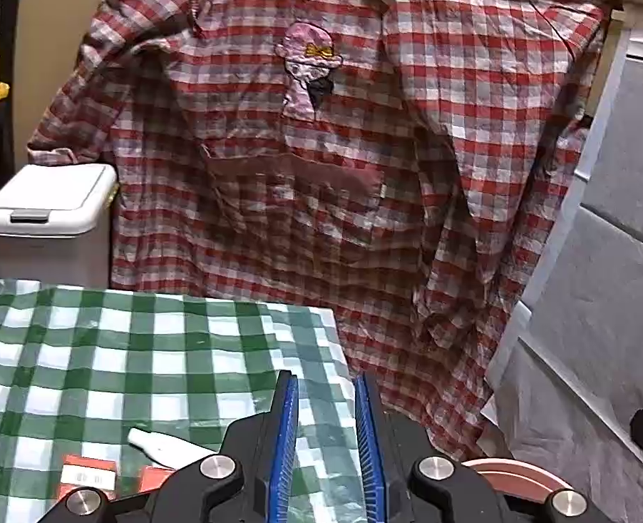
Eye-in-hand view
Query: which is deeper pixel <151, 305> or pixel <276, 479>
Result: pixel <151, 305>
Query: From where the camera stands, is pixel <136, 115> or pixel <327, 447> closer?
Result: pixel <327, 447>
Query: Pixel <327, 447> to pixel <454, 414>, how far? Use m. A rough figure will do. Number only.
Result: 0.38
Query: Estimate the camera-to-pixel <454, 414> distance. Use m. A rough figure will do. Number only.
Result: 0.66
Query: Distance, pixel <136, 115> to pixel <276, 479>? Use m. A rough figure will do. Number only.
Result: 0.74
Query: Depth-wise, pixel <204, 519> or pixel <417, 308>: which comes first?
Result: pixel <204, 519>
